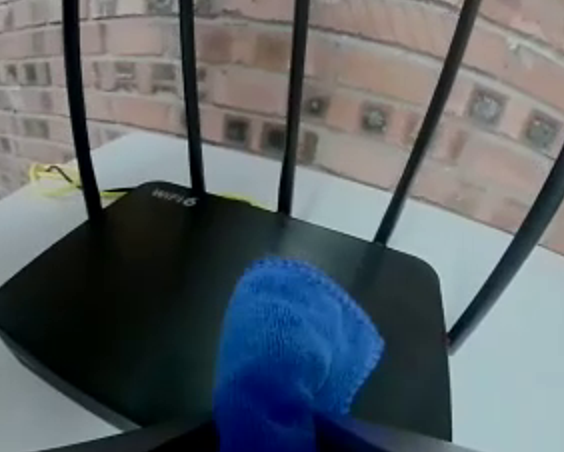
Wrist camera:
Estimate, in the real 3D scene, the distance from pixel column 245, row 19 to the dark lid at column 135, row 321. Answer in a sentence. The distance separating pixel column 245, row 19 and the dark lid at column 135, row 321 is roughly 15.5 inches.
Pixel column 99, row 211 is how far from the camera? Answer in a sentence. Seen from the camera, pixel column 99, row 211 lies at a depth of 8.6 inches.
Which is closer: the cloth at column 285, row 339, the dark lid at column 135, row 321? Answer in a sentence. Between the cloth at column 285, row 339 and the dark lid at column 135, row 321, the lens is nearest to the cloth.
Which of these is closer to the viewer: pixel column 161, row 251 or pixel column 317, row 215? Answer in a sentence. Looking at pixel column 161, row 251 and pixel column 317, row 215, the camera sits closer to pixel column 161, row 251.
